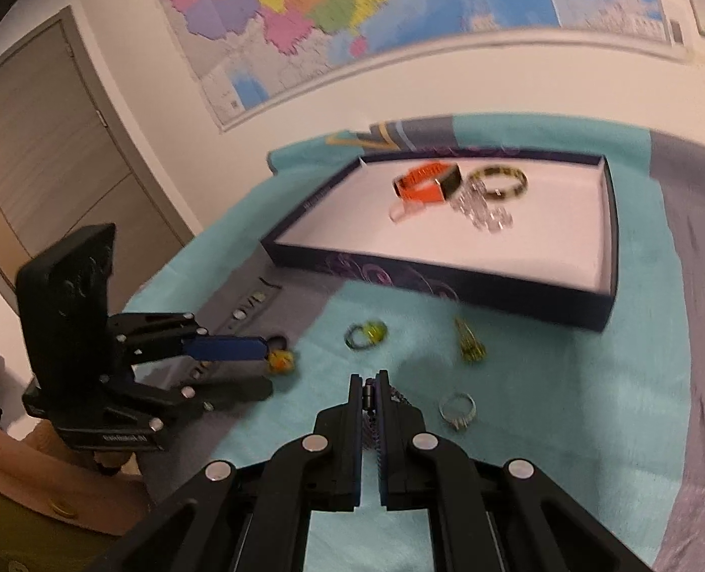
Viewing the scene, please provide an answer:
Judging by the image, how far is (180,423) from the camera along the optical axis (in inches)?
5.35

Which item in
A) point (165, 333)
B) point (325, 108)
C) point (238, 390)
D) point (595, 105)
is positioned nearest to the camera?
point (238, 390)

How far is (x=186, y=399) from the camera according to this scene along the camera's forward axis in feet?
0.462

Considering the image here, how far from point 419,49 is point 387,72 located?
0.066 meters

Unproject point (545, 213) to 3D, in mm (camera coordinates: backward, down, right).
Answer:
(-216, -64, 160)

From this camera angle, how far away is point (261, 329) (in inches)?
9.90

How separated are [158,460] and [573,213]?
39.7 centimetres

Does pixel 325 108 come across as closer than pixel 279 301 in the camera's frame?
No

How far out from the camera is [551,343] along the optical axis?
142 millimetres

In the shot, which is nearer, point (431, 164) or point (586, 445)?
point (586, 445)

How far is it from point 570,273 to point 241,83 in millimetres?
691

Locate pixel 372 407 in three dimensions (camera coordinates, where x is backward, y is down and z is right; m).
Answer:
(-0.108, 0.045, 0.007)

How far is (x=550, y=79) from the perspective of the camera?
24.0 centimetres

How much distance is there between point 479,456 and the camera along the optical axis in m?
0.118

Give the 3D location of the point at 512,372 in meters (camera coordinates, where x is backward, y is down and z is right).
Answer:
(-0.141, 0.045, 0.083)

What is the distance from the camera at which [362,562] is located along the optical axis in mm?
98

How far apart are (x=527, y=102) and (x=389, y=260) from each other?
0.290m

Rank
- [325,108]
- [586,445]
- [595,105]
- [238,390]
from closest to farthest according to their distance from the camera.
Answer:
[586,445] → [238,390] → [595,105] → [325,108]

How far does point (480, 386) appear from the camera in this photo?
14.4 cm

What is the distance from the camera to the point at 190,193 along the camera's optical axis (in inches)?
46.55

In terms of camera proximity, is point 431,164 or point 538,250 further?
point 431,164

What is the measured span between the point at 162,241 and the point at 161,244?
1.7cm

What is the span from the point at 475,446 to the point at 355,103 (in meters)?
0.494
